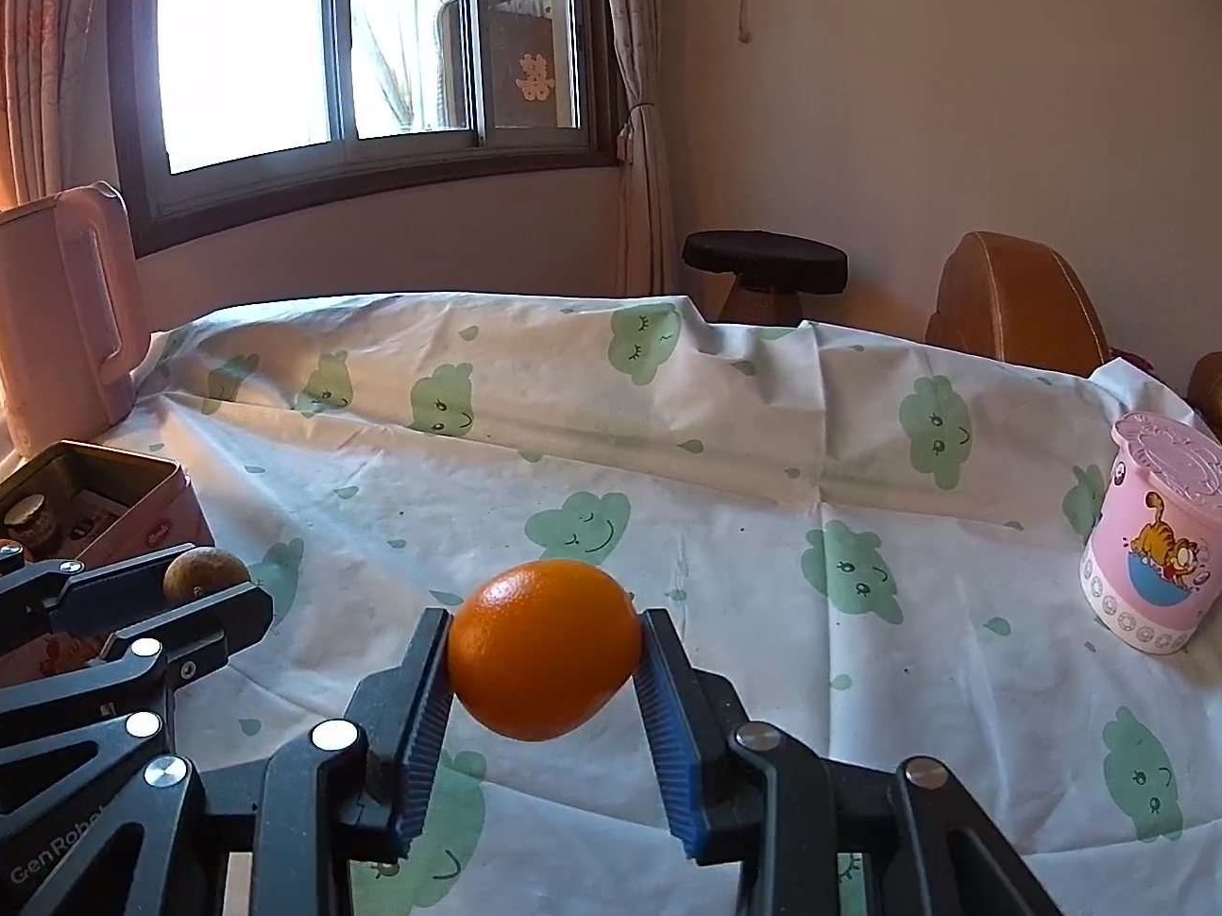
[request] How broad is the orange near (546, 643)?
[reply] 0.037 m wide.
